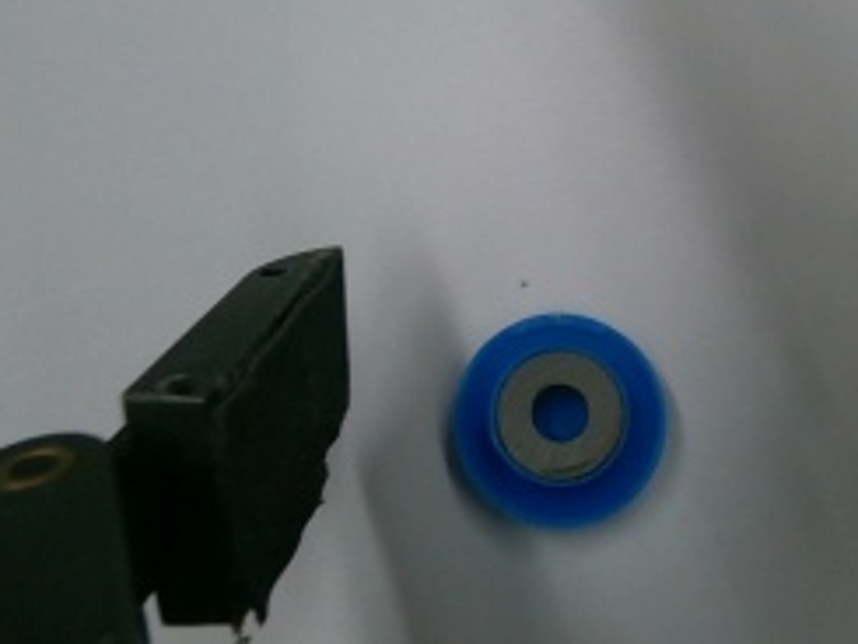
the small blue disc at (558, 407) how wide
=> About 2.9 cm across.
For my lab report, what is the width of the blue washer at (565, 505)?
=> I'd say 2.9 cm.
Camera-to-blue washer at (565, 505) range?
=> Depth: 10.1 cm.
